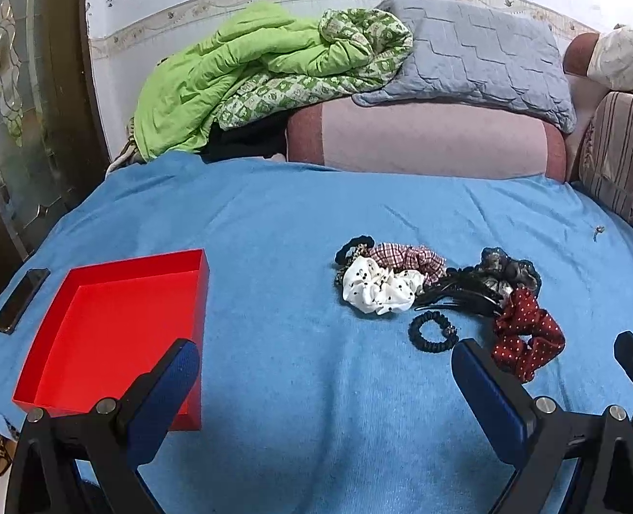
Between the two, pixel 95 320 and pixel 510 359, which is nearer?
pixel 510 359

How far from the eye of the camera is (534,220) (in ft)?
1.474

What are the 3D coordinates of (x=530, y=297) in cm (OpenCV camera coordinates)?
(20.7, 4.0, 23.3)

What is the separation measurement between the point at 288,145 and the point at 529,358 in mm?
730

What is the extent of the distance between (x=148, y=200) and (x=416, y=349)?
59.2 centimetres

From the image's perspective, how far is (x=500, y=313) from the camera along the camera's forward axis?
0.269m

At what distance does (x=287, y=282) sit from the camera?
0.357 metres

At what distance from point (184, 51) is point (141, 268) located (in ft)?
2.680

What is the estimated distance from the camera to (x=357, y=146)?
687mm

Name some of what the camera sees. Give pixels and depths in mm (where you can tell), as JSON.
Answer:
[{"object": "blue cloth", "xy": [305, 212], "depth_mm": 501}, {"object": "green blanket", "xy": [242, 71], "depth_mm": 700}, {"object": "dark phone", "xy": [21, 299]}, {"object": "pink bolster", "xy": [421, 139], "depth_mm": 651}, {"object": "black hair tie", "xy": [432, 330]}, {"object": "empty red tray", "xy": [111, 333], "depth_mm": 275}]

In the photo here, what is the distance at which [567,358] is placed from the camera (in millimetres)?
217

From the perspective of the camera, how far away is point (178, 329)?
28.8cm

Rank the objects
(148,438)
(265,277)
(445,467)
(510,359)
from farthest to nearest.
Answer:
1. (265,277)
2. (510,359)
3. (445,467)
4. (148,438)

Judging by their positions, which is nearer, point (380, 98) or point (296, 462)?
point (296, 462)

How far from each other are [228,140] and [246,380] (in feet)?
2.298

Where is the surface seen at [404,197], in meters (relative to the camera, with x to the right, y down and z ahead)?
(0.167, -0.114, 0.542)

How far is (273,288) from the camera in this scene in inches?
13.74

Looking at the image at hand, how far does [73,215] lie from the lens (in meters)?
0.527
